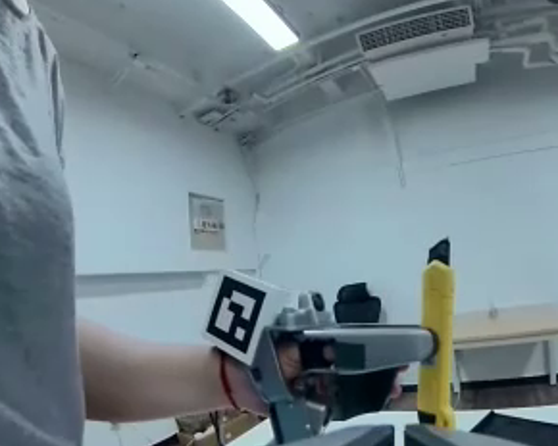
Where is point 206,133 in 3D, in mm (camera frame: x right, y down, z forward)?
(-769, -926, 3225)

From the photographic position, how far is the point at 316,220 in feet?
9.912

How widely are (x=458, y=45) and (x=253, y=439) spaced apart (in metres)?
2.588

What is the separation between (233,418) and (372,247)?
1.891 m

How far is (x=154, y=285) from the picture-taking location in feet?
8.076

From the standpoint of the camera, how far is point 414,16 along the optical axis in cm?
175.1

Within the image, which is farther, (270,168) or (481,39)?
(270,168)

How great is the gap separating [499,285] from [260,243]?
252.2 centimetres

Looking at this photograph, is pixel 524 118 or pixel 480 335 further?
pixel 524 118

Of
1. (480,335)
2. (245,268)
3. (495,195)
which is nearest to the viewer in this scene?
(480,335)

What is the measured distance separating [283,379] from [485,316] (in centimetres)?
212.5

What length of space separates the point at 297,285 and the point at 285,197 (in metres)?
0.966

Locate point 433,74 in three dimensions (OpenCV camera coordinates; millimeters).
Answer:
(1165, -1303, 2118)

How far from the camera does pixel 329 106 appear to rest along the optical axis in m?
2.981

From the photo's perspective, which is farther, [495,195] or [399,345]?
[495,195]

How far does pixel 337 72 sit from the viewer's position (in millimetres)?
2529

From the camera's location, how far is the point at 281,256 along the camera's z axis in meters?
3.213

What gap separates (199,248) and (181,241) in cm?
18.6

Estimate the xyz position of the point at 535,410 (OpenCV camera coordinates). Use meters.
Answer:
(0.561, 0.428, 0.396)

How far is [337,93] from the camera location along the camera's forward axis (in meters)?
2.976

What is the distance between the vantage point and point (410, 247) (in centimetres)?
239.8

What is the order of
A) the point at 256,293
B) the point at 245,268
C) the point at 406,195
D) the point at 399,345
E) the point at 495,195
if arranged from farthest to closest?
1. the point at 245,268
2. the point at 406,195
3. the point at 495,195
4. the point at 256,293
5. the point at 399,345

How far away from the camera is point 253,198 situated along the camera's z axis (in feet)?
11.667
